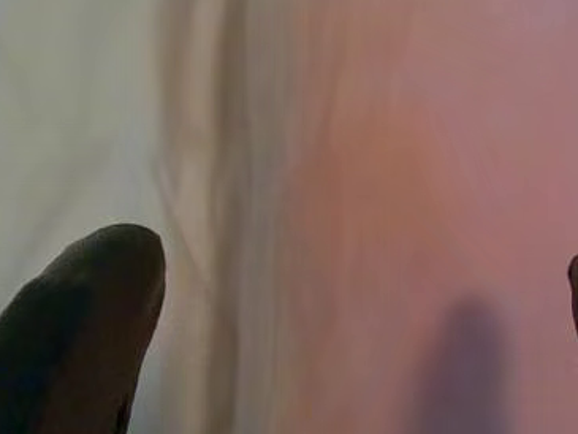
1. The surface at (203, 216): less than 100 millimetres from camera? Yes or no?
No
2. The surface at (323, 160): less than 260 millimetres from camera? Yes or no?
Yes
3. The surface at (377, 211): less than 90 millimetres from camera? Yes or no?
No
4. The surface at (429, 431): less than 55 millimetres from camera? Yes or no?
No
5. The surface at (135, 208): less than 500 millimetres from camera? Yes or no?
Yes
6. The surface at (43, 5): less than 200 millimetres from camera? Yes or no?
No
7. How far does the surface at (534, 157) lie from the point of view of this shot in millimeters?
153
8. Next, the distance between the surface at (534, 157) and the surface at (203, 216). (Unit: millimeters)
148
